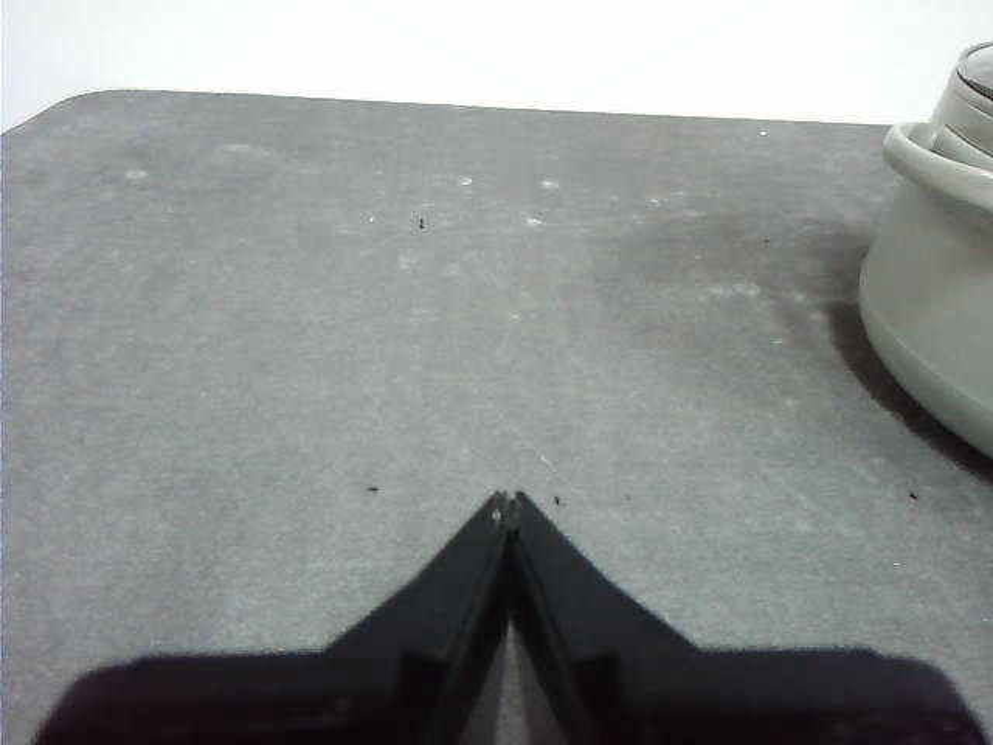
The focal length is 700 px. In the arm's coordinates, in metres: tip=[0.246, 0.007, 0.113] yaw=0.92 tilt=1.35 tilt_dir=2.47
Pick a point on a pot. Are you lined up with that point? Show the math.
Pot: pixel (925, 286)
Spot straight below the gripper: below the image
Error right in the image ≈ 0.179 m
Error up in the image ≈ 0.183 m
Image right, in the arm's axes = (cos(yaw), sin(yaw)) = (cos(0.92), sin(0.92)) = (0.606, 0.796)
Image up, in the arm's axes = (-sin(yaw), cos(yaw)) = (-0.796, 0.606)
Move = error right · image right + error up · image up = 0.179 · (0.606, 0.796) + 0.183 · (-0.796, 0.606) = (-0.037, 0.253) m
Goal = tip + move = (0.246, 0.007) + (-0.037, 0.253) = (0.209, 0.260) m
Length of the move = √((-0.037)² + 0.253²) = 0.256 m
Lined up (within 0.02 m)? 0.256 ≥ 0.02, so no
